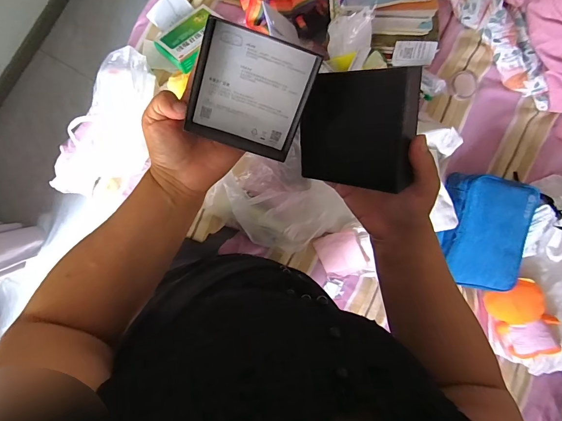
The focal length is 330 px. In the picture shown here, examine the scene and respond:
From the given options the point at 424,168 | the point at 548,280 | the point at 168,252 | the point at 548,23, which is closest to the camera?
the point at 424,168

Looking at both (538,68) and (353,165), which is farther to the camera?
(538,68)

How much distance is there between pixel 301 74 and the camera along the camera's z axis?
0.942 feet

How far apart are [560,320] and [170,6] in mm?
1223

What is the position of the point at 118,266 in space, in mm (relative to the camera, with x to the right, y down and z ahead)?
(-154, 53, 304)

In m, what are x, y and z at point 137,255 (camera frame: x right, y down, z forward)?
(-0.139, 0.043, 0.310)

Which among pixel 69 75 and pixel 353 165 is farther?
pixel 69 75

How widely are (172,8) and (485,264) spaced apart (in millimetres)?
959

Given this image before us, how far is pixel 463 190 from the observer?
82.0cm

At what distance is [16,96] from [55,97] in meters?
0.135

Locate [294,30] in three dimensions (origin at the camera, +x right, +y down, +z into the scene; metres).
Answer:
(0.031, -0.437, 0.781)

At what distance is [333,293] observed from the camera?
33.59 inches

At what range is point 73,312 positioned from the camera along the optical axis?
29.0 cm

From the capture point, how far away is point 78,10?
3.955ft

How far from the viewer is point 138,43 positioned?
712mm

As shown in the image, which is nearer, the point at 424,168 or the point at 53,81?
the point at 424,168

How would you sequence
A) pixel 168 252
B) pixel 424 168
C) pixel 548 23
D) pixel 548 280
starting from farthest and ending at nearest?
1. pixel 548 280
2. pixel 548 23
3. pixel 168 252
4. pixel 424 168

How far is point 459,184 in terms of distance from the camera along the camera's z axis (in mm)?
832

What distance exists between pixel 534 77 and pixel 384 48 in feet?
1.377

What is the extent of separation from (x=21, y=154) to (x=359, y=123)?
4.384 feet

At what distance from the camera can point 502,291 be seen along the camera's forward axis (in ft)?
2.876

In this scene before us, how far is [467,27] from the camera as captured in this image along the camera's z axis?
2.924 ft

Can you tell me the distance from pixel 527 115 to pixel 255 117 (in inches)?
37.31
